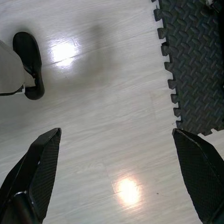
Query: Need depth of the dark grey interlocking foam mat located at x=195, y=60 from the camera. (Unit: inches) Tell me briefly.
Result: The dark grey interlocking foam mat located at x=195, y=60 sits 24.3 inches from the camera.
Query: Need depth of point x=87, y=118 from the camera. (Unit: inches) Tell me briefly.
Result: Point x=87, y=118 sits 25.3 inches from the camera.
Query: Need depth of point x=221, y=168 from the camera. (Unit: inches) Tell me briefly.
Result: Point x=221, y=168 sits 3.0 inches from the camera.
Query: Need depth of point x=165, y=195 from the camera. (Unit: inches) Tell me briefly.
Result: Point x=165, y=195 sits 31.4 inches from the camera.
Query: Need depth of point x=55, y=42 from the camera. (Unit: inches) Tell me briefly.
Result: Point x=55, y=42 sits 21.3 inches from the camera.
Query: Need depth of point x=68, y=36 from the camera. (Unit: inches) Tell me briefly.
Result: Point x=68, y=36 sits 21.3 inches from the camera.
